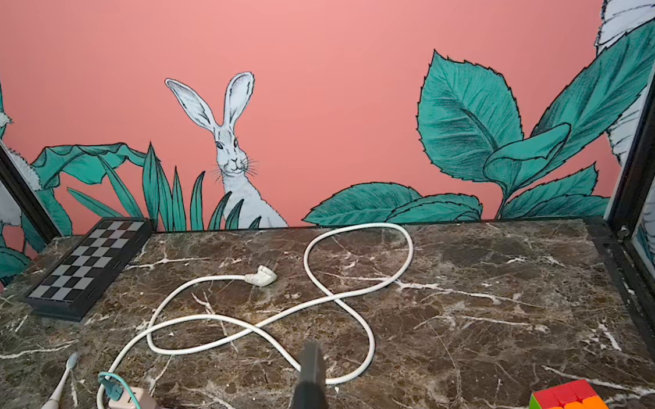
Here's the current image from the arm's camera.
Need depth of the spot at pixel (615, 8) from the camera. A rough figure will do.
Answer:
553 mm
How far is the spot at pixel (609, 177) from where the picture was taken? A rough figure will do.
Answer:
669 mm
How far does the spot at pixel (89, 112) lie from the point of view of this shot? A rough figure will do.
Answer:
737 mm
I want to know how far the spot at pixel (463, 394) is from the camera. A rough figure will do.
Answer:
458 mm
Work out how far the spot at pixel (454, 269) is from the spot at pixel (615, 8). A rough figure will do.
Answer:
377 mm
From the camera, how far is the spot at pixel (446, 285)? A rough figure will do.
Answer:
596 mm
